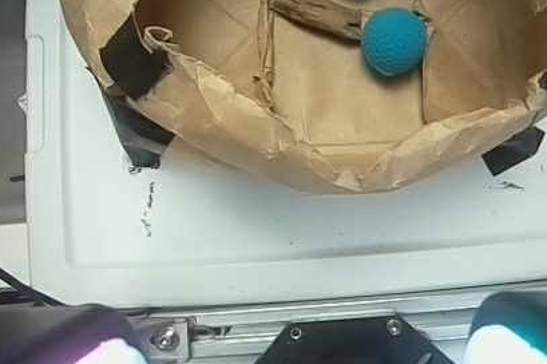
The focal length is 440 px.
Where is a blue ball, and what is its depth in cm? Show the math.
Pixel: (393, 32)
Edge pixels: (393, 8), (393, 75)
Apparent size = 75 - 8 = 67 px
Real size ≈ 4.0 cm
Distance = focal length * real size / apparent size = 440 * 4.0 / 67 = 26.3 cm
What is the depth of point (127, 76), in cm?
18.2
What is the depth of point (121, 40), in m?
0.18
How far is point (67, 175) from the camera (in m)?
0.30
